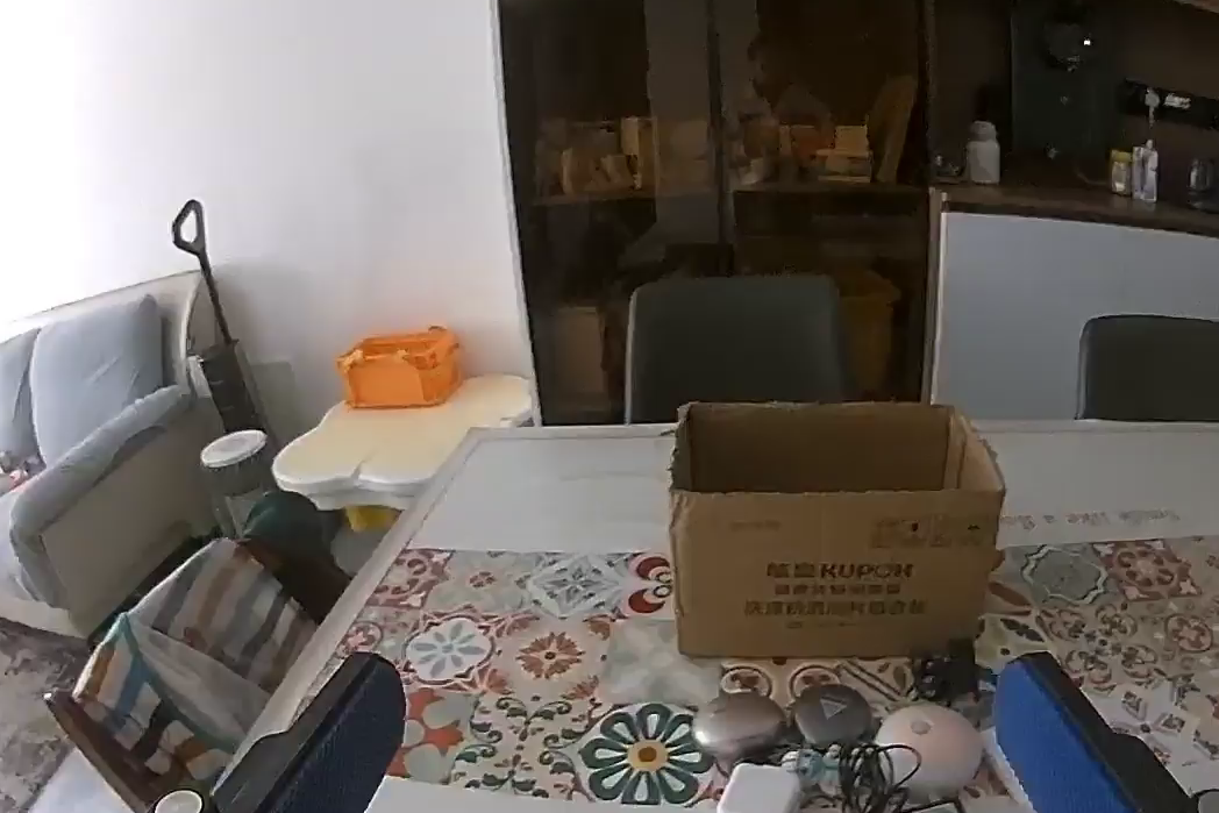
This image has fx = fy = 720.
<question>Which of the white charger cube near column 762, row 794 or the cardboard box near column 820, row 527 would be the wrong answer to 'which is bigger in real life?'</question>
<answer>the white charger cube</answer>
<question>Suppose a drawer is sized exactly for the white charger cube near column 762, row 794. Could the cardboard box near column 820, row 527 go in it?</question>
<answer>no</answer>
